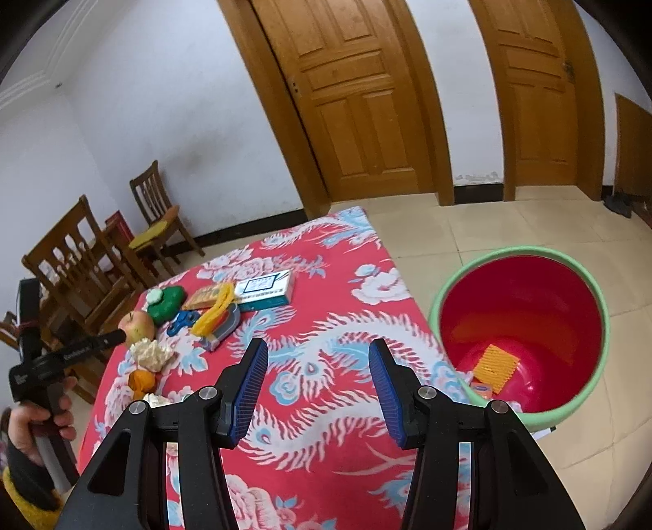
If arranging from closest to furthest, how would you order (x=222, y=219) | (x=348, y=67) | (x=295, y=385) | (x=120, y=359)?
1. (x=295, y=385)
2. (x=120, y=359)
3. (x=348, y=67)
4. (x=222, y=219)

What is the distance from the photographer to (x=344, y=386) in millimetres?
210

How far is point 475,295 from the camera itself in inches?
12.63

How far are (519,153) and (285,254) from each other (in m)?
1.756

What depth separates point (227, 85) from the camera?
44.29 inches

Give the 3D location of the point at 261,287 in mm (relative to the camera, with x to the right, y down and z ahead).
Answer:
(-78, 11, 335)

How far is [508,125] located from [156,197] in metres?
2.487

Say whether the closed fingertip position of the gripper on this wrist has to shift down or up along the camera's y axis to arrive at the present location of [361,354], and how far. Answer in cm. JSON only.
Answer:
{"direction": "down", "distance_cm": 3.4}

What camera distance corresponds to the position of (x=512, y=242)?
3.209 feet

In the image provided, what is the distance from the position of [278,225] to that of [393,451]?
1773 mm

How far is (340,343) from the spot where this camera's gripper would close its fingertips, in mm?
124

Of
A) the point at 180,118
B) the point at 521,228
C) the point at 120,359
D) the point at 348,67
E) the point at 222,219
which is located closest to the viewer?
the point at 120,359

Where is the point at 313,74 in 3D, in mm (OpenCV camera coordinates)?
(-43, -1310, 1228)

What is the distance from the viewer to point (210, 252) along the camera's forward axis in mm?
1985

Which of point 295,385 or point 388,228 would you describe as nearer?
point 295,385

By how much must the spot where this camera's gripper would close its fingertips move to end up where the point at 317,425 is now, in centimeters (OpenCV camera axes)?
(-0.3, 8.7, 6.0)

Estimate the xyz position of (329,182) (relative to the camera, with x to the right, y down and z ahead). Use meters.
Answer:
(0.071, -0.708, 1.765)

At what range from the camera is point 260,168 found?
151.8cm

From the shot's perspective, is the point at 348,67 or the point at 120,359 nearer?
the point at 120,359

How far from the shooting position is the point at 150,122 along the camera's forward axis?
52.24 inches

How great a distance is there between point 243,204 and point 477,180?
1.597m

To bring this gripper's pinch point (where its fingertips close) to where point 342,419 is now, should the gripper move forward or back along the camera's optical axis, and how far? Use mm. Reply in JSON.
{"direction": "forward", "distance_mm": 58}

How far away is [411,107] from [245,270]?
4.801 feet

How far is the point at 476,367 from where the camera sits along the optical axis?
392 mm

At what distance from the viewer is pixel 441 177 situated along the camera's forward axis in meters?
1.278

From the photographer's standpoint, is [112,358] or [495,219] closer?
[112,358]

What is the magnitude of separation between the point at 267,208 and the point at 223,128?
664mm
